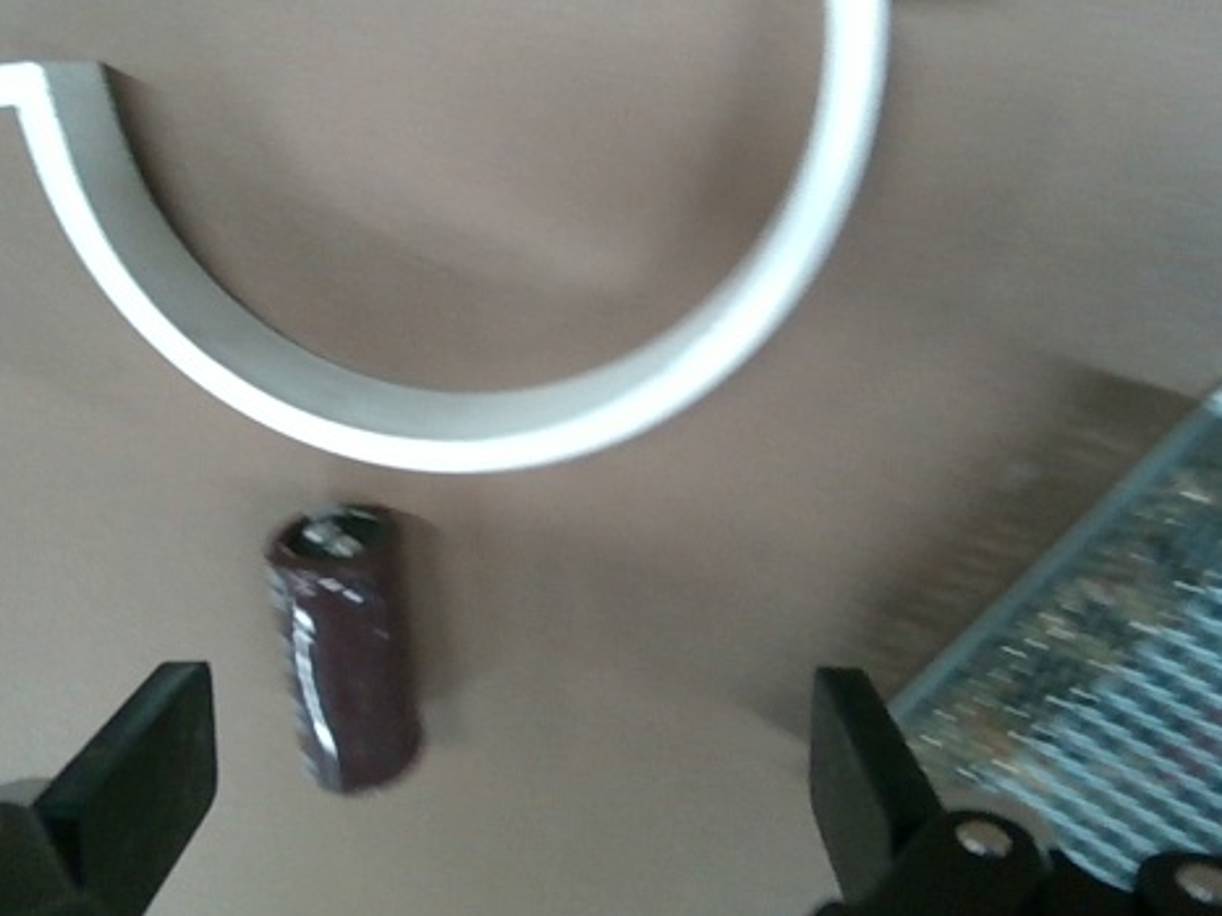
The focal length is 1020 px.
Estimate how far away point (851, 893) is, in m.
0.12
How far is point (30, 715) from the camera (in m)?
0.28
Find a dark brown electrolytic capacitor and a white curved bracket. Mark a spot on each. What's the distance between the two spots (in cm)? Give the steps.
Dark brown electrolytic capacitor: at (338, 574), depth ≈ 22.4 cm
White curved bracket: at (310, 399), depth ≈ 21.4 cm
Gap across the image ≈ 3.9 cm
Depth gap = 22.4 - 21.4 = 1.0 cm
Straight-line distance = √(gap across the image² + depth gap²) = √(3.9² + 1.0²) = 4.0 cm
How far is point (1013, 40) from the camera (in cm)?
18.5
